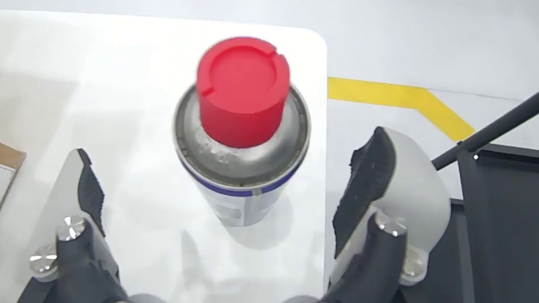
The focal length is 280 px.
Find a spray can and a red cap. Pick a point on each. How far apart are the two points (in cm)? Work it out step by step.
Spray can: at (242, 125), depth ≈ 10.0 cm
Red cap: at (242, 74), depth ≈ 10.0 cm
Gap in the image plane ≈ 1.9 cm
Depth gap = 10.0 − 10.0 = 0.0 cm
Total distance = √(gap in the image plane² + depth gap²) = √(1.9² + 0.0²) = 1.9 cm
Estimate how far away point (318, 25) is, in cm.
116.3
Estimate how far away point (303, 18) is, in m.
1.184
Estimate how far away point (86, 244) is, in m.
0.076
